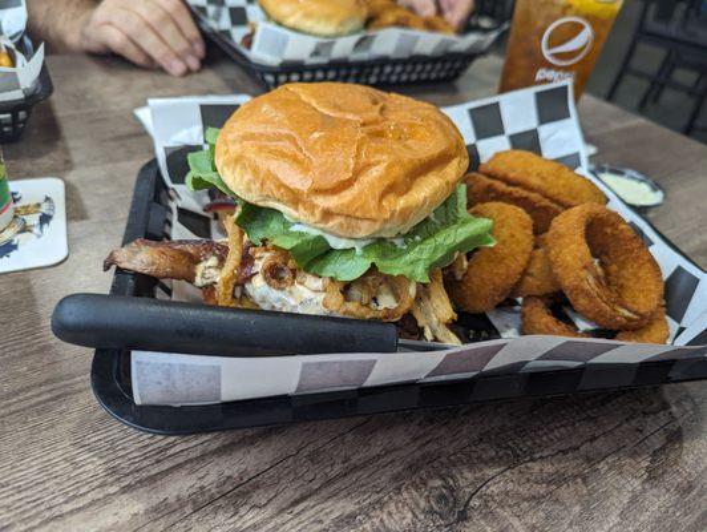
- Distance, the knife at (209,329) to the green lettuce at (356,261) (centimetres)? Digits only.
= 8.8
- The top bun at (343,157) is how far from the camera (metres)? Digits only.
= 0.327
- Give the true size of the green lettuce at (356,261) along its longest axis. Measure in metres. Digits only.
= 0.140
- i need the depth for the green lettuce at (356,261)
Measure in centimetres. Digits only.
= 33.6
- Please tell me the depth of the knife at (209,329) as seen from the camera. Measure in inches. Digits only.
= 10.6
